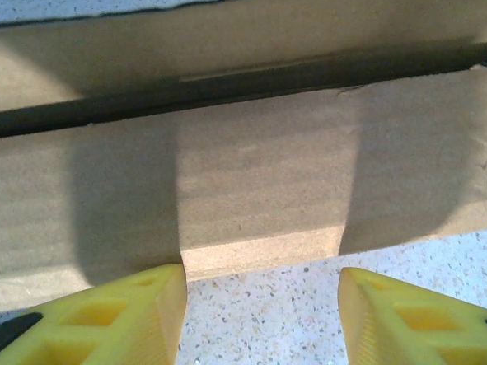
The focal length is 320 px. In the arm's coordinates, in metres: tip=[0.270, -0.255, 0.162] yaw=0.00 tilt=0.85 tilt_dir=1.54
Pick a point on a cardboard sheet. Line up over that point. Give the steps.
Cardboard sheet: at (269, 183)
Spot straight below the gripper: (257, 291)
Offset right in the picture: about 0.002 m
Offset up in the picture: about 0.025 m
Picture right, in the arm's axes = (cos(yaw), sin(yaw)) = (cos(0.00), sin(0.00)) = (1.000, 0.000)
Picture up, in the arm's axes = (-sin(yaw), cos(yaw)) = (0.000, 1.000)
Move = offset right * picture right + offset up * picture up = 0.002 * (1.000, 0.000) + 0.025 * (0.000, 1.000) = (0.002, 0.025) m
Goal = tip + move = (0.270, -0.255) + (0.002, 0.025) = (0.272, -0.230) m
Length of the move = sqrt(0.002^2 + 0.025^2) = 0.025 m
Already lined up (within 0.02 m)? 0.025 >= 0.02, so no
